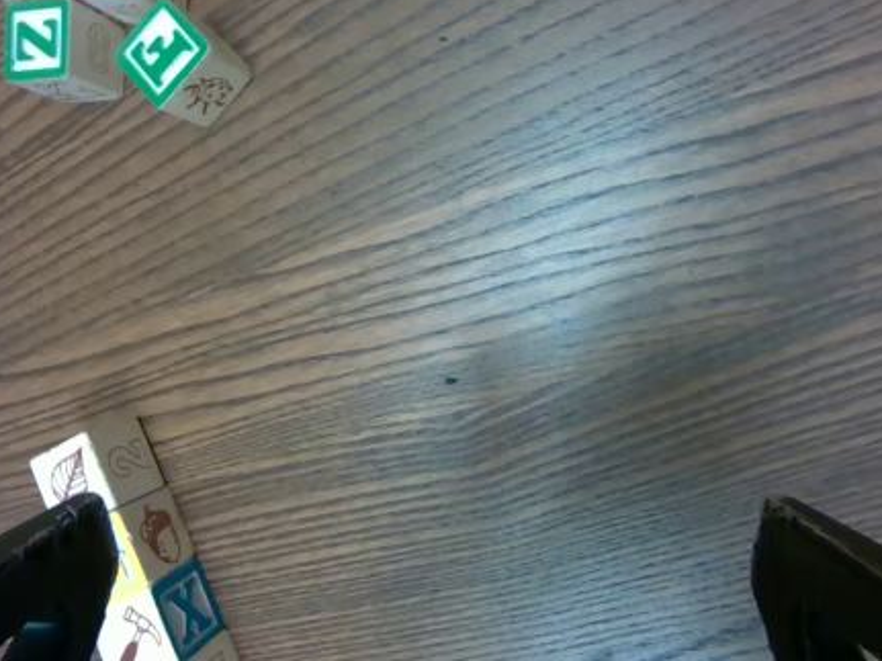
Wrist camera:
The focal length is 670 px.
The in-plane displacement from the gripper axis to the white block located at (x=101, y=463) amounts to 0.120 m left and 0.086 m down.
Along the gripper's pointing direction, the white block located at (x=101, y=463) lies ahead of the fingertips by 0.119 m.
